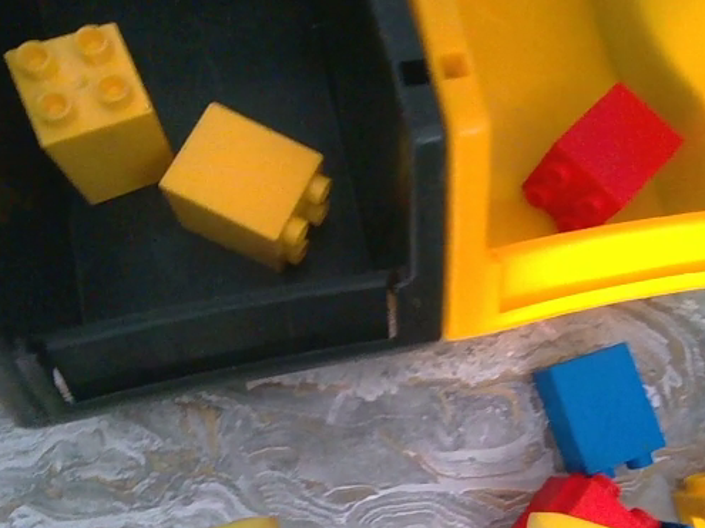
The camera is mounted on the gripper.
Of the blue brick located at [603, 420] and the yellow brick located at [83, 94], how many sit further left in the photo than the yellow brick located at [83, 94]: one or none?
none
If the yellow brick located at [83, 94] were moved halfway toward the blue brick located at [603, 420], would it then be left of the blue brick located at [603, 420] in the camera's view?
yes
From which side should air be blown at the black bin located at [80, 306] to move it away from the photo's middle, left or right?
right
Turning the photo upside down by flipping it top to bottom, on which side would the black bin located at [80, 306] appear, right or left?
left
